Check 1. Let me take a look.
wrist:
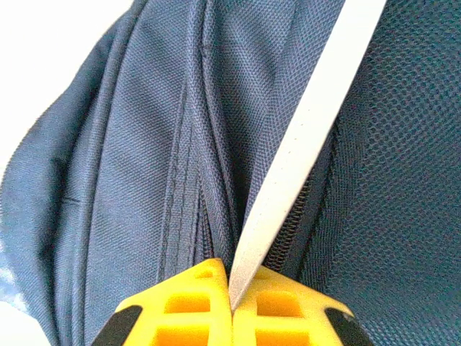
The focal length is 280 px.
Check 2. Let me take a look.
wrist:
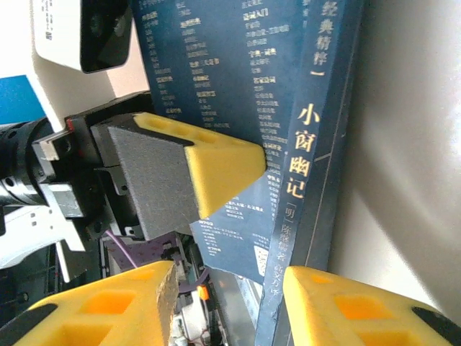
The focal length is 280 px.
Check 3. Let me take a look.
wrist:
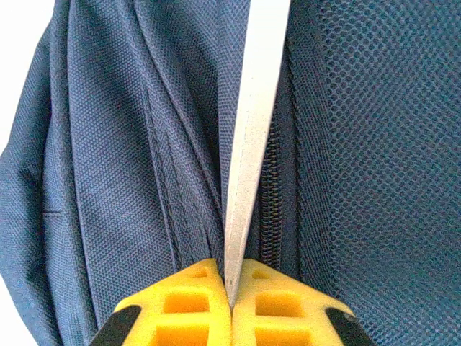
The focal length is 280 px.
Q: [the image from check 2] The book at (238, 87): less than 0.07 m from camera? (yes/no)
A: no
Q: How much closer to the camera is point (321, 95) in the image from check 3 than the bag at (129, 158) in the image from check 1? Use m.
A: 0.032 m
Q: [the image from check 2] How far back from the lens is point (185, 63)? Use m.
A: about 0.126 m
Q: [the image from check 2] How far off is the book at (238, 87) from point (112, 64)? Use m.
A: about 0.074 m
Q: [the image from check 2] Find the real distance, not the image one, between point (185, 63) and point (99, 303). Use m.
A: about 0.099 m
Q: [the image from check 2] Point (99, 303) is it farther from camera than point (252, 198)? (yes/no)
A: no
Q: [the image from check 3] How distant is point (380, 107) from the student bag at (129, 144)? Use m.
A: about 0.084 m
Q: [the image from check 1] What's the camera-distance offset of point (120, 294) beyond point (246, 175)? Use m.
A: about 0.024 m
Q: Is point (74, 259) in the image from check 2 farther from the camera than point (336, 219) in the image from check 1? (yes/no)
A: yes
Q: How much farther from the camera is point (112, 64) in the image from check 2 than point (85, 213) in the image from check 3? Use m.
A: 0.044 m
